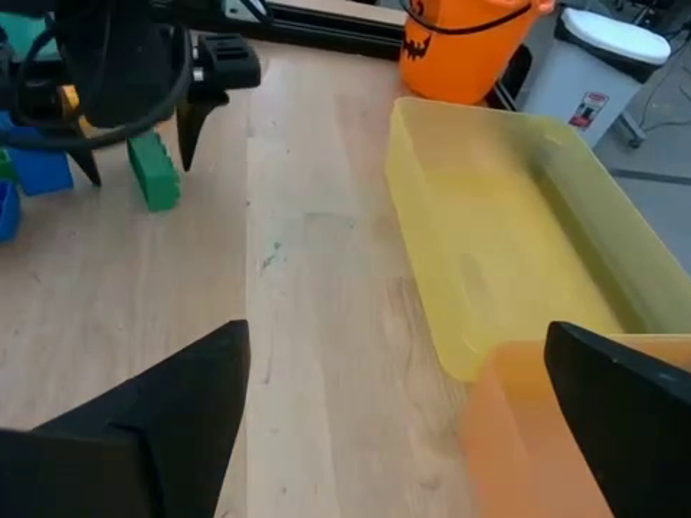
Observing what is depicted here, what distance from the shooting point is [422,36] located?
1.622ft

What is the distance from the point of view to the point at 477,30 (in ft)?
1.472

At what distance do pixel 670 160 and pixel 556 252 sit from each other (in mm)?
2569

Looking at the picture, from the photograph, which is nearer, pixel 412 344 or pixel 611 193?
pixel 412 344

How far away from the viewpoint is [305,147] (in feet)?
1.432

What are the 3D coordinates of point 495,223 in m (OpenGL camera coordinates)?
(0.137, 0.032, -0.419)

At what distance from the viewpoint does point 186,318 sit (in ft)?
0.963

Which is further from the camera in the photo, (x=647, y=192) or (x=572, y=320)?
(x=647, y=192)

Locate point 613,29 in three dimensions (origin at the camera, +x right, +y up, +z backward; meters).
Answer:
(1.050, 0.898, -1.776)

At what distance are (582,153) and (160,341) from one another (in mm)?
384

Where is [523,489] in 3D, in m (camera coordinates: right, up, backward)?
(0.081, -0.105, -0.207)

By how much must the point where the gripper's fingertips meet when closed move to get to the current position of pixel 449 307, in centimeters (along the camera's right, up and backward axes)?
(5.1, -1.1, -17.8)

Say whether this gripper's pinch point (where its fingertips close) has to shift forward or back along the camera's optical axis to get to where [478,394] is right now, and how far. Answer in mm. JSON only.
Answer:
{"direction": "forward", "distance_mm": 146}

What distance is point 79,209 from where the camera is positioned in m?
0.332

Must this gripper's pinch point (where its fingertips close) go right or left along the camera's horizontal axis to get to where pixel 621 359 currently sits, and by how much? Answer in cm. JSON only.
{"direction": "right", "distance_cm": 3.6}

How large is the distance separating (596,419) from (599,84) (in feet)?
6.788

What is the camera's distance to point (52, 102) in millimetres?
283

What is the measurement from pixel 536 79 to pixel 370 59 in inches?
67.44

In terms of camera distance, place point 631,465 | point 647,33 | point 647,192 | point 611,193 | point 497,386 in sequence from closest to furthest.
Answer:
point 631,465
point 497,386
point 611,193
point 647,33
point 647,192

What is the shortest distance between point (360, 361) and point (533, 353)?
105mm

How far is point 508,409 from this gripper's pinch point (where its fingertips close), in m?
0.138

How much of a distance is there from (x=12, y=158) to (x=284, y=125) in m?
0.224

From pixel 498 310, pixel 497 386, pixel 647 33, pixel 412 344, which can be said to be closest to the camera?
pixel 497 386

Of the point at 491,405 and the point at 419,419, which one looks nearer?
the point at 491,405

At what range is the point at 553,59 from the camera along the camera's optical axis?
73.25 inches

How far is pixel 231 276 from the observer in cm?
32.1

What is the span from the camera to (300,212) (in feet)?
1.239
